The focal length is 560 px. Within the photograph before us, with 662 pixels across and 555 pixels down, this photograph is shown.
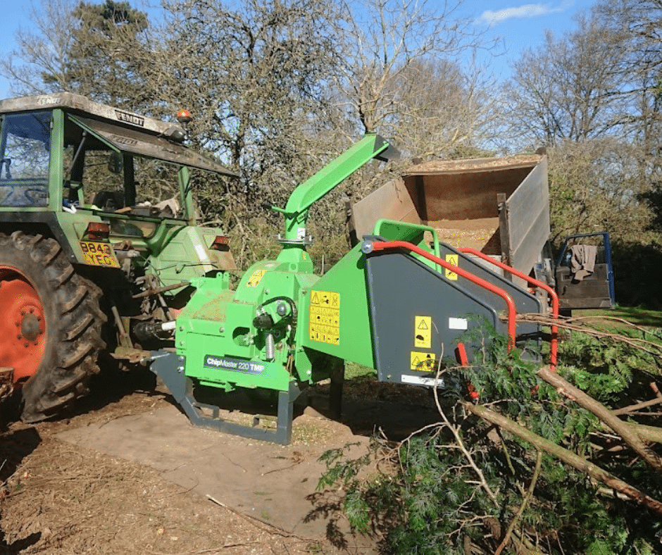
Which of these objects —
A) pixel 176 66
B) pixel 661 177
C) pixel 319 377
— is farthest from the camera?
pixel 661 177

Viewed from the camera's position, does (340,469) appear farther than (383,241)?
No

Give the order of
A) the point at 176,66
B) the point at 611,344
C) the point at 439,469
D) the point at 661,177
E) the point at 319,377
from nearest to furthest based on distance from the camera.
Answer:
the point at 439,469
the point at 611,344
the point at 319,377
the point at 176,66
the point at 661,177

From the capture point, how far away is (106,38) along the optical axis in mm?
10992

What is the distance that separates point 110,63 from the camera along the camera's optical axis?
10.7 m

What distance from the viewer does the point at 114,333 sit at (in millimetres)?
4590

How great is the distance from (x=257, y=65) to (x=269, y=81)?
346 millimetres

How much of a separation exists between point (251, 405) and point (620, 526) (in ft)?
9.98

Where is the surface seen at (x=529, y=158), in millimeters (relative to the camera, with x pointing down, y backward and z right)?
(-1244, -5883, 2073)

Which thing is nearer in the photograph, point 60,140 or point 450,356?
point 450,356

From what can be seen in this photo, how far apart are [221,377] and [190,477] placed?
2.81ft

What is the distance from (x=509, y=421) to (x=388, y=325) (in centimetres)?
111

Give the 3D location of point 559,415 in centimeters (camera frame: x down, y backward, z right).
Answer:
(59, -240, 97)

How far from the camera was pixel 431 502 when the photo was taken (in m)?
2.29

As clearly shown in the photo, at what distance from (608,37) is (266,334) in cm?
2160

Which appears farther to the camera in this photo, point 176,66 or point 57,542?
point 176,66

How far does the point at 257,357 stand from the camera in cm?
396

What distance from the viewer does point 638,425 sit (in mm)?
2301

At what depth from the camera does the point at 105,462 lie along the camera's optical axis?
3.56 m

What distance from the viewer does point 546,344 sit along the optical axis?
3633mm

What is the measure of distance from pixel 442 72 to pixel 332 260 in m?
5.92

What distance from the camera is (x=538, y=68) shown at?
73.0ft

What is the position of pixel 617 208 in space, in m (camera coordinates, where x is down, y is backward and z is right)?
(-1.91, -15.52, 7.87)
